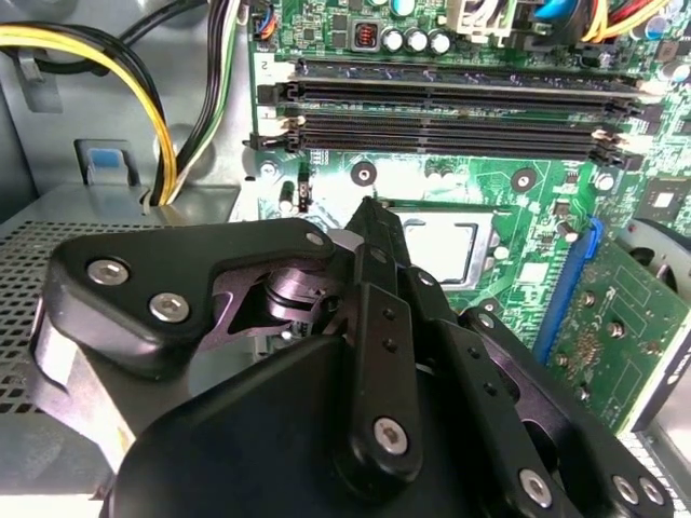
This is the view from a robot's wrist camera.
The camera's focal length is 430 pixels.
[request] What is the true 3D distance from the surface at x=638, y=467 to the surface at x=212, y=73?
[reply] Just about 7.2 inches.
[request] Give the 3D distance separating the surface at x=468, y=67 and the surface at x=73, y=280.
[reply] It's about 6.2 inches.
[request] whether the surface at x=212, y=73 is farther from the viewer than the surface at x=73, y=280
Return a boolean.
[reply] True
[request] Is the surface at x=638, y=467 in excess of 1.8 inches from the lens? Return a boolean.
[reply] True
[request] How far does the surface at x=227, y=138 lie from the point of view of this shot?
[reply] Estimated at 7.7 inches.
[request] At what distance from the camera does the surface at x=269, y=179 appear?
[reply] Close to 7.8 inches.
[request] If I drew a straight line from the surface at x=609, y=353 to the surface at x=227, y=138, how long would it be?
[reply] That's roughly 7.9 inches.
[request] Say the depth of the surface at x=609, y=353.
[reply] Depth: 7.6 inches.
